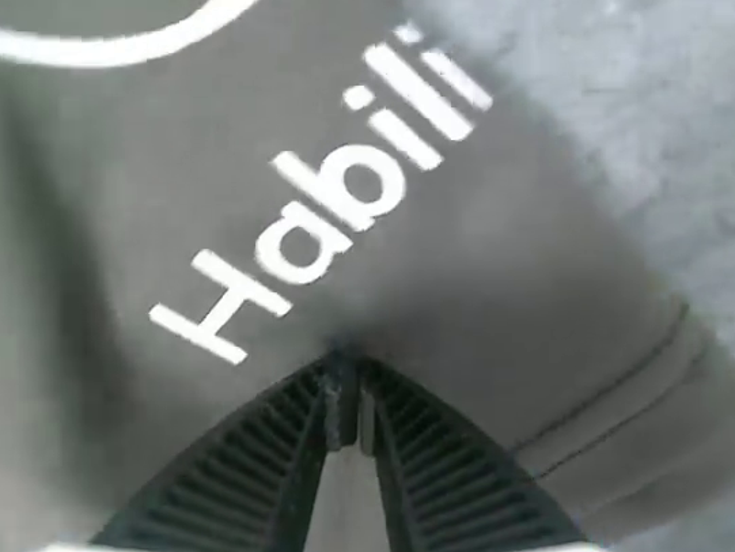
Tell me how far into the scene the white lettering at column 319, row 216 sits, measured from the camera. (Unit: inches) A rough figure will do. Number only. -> 4
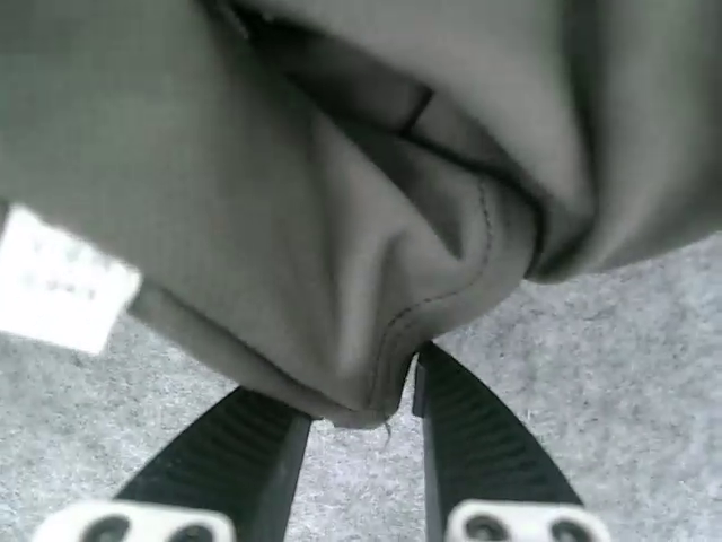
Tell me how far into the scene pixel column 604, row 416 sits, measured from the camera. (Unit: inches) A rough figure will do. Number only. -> 6
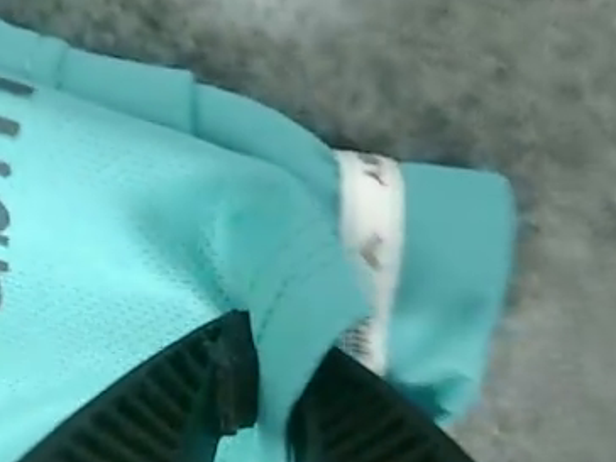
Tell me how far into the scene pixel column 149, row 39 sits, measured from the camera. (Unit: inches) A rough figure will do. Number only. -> 5
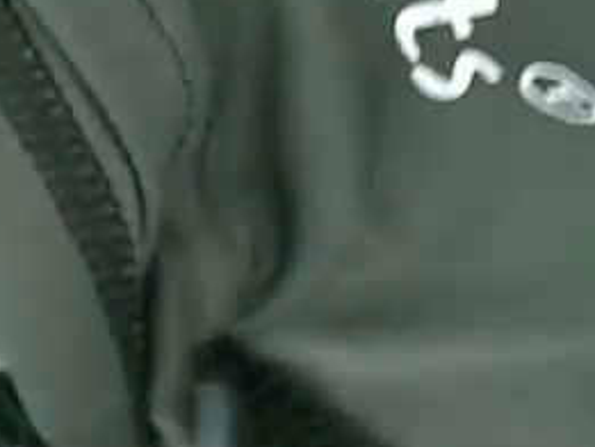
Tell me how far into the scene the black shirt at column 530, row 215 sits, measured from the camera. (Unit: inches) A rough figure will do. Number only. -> 6
